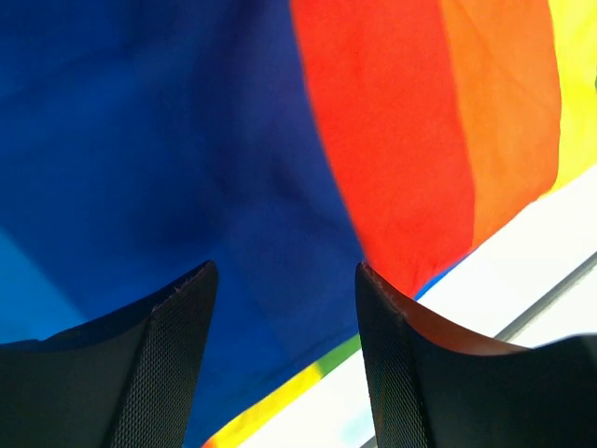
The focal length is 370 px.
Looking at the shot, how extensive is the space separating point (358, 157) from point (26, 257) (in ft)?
0.49

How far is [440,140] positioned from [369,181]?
0.05 metres

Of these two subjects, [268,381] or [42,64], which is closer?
[42,64]

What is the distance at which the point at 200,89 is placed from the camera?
142 millimetres

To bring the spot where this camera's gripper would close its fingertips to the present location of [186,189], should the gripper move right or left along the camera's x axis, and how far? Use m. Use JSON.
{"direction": "left", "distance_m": 0.041}

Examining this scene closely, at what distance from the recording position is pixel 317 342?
0.21 metres

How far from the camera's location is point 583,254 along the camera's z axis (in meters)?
0.35

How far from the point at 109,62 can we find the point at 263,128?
0.203ft

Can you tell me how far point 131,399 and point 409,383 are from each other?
0.06 m

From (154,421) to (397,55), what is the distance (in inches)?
7.03

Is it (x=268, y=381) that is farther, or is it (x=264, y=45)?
(x=268, y=381)

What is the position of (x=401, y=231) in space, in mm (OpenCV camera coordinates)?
(60, 3, 214)

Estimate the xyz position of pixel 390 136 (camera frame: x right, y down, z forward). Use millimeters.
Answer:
(48, -47, 190)

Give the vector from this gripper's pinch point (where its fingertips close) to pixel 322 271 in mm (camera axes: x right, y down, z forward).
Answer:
(19, 7, 48)

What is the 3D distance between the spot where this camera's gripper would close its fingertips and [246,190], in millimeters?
41

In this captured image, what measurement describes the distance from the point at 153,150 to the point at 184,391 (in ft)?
0.29

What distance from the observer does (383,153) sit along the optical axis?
0.19m

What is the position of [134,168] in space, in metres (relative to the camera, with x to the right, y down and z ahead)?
(-0.064, -0.023, 0.142)

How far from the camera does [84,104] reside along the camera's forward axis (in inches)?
5.03

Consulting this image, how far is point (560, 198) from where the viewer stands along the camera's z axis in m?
0.30

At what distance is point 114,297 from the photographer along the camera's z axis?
0.513 ft

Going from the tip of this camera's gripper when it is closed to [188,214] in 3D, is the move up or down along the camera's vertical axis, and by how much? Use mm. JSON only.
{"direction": "up", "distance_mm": 22}

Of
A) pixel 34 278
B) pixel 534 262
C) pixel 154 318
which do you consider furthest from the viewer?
pixel 534 262

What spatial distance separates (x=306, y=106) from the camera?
0.17m

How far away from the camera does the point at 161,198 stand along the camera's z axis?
15.0 cm

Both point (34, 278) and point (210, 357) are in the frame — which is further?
point (210, 357)

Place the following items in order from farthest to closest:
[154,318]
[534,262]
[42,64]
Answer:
[534,262] > [42,64] > [154,318]
